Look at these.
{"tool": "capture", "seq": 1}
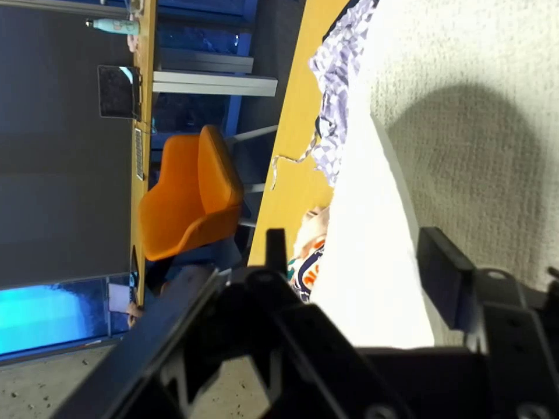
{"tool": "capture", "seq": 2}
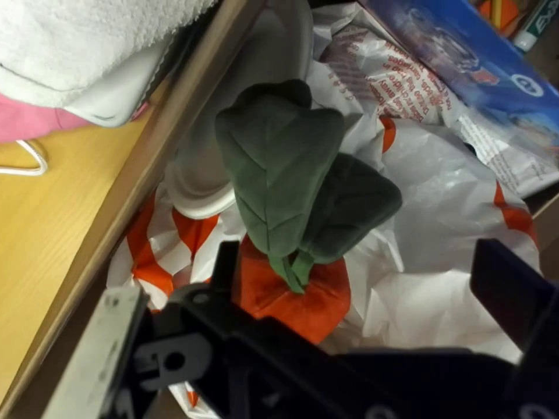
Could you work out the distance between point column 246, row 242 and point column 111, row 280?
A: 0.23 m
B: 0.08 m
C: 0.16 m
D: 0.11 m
D: 0.11 m

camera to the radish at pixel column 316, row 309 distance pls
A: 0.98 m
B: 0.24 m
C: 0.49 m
B: 0.24 m

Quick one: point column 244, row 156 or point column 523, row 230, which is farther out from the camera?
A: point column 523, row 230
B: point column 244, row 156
A: point column 523, row 230

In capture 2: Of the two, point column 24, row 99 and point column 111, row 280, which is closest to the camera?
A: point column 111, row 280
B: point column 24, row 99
B: point column 24, row 99

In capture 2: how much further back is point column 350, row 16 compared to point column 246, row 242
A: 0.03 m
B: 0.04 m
B: 0.04 m

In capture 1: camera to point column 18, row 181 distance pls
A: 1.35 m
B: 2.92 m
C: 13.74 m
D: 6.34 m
B: 2.92 m

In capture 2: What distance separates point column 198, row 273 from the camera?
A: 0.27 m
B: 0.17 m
A: 0.27 m

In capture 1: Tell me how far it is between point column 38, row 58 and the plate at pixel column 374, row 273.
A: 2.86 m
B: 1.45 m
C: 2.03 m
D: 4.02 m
A: 2.86 m

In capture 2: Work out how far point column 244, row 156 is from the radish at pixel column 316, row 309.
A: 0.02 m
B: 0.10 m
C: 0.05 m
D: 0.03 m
B: 0.10 m

